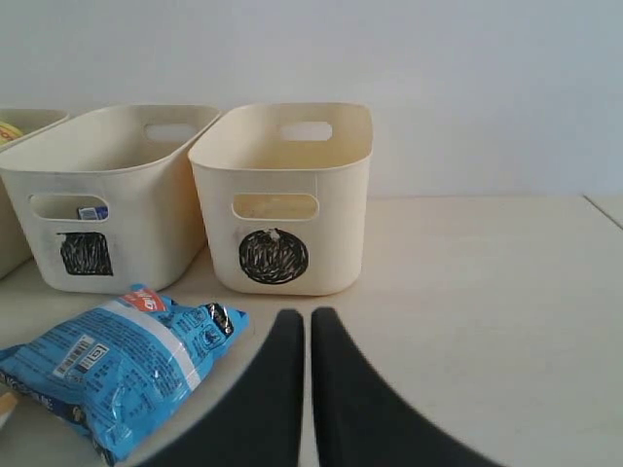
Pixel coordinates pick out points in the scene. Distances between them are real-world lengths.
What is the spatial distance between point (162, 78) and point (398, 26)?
30.7 centimetres

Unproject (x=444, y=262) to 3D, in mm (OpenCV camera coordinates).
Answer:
(151, 55, 540)

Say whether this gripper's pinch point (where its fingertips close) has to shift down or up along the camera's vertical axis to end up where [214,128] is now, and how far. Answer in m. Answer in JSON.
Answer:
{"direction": "up", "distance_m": 0.126}

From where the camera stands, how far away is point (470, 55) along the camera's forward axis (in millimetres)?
596

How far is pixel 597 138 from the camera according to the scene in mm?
642

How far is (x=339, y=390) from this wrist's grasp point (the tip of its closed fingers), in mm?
42

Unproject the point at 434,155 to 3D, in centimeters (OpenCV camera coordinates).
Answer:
(17.2, -8.0, 66.3)

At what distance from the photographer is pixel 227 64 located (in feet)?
2.02

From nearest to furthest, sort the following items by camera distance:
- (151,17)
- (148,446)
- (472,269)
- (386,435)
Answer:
(386,435) → (148,446) → (472,269) → (151,17)

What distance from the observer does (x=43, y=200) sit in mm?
472

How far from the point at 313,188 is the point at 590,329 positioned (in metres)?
0.28

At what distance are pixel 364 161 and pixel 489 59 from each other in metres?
0.28

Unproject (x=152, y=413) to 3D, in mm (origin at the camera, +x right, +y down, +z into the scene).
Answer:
(-108, 138, 331)

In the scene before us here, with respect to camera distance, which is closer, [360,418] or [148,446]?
[360,418]

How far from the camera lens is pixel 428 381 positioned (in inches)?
15.14

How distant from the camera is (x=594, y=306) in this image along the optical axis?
0.46 meters

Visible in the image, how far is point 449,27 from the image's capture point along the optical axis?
581 millimetres

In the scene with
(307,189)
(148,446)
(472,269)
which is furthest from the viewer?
(472,269)

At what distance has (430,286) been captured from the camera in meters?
0.50

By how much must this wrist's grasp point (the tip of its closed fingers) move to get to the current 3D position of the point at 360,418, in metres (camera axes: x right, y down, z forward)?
(0.008, -0.002, -0.050)

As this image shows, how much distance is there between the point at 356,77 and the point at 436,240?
0.23 meters

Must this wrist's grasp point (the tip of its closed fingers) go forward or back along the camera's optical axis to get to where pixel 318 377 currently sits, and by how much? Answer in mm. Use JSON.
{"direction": "back", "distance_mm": 32}

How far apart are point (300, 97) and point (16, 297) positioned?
40.1cm

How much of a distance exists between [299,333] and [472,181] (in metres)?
0.63

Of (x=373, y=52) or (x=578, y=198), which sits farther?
(x=578, y=198)

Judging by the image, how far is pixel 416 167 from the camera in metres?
0.67
